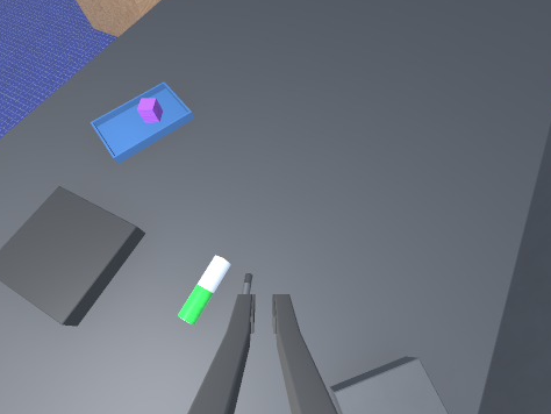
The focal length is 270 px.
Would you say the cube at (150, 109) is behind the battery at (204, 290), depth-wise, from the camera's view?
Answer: yes
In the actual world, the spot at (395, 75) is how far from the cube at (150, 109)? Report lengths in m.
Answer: They're about 0.331 m apart.
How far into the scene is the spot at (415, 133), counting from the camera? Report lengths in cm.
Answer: It's roughly 33.5 cm from the lens.
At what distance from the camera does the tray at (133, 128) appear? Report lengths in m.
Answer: The depth is 0.362 m.
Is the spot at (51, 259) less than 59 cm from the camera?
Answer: yes
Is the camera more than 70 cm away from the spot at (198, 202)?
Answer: no
